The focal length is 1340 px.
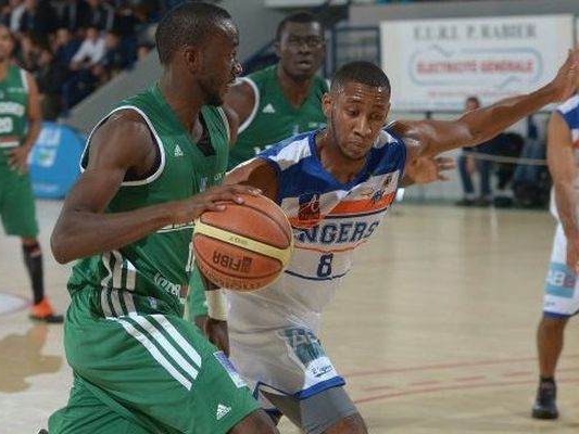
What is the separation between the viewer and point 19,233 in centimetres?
1025

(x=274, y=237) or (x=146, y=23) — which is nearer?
(x=274, y=237)

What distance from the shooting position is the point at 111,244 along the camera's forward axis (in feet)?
13.2

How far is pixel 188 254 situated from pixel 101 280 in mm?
310

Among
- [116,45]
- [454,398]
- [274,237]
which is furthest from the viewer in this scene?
[116,45]

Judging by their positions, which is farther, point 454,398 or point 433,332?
point 433,332

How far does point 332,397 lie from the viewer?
4.98m

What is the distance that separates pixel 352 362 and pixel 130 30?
588 inches

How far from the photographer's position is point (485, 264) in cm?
1323

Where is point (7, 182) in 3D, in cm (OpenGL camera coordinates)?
(-216, 26, -1027)

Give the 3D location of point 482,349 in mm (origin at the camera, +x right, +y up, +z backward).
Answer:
(1294, -891, -8962)

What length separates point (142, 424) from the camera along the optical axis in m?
4.35

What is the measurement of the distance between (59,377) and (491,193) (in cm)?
1212

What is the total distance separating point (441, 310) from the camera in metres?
10.5

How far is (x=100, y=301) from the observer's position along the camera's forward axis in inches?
175

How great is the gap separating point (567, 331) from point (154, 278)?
19.4 ft

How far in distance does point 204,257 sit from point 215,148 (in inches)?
20.7

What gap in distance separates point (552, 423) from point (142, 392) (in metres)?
3.47

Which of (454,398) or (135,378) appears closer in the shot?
(135,378)

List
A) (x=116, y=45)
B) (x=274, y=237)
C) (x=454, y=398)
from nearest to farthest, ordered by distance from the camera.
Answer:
(x=274, y=237), (x=454, y=398), (x=116, y=45)

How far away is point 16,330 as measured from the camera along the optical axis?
9768 millimetres

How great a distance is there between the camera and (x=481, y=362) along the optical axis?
8.55 m

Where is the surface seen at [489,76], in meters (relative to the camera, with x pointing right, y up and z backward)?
(2.73, 1.92, -18.30)
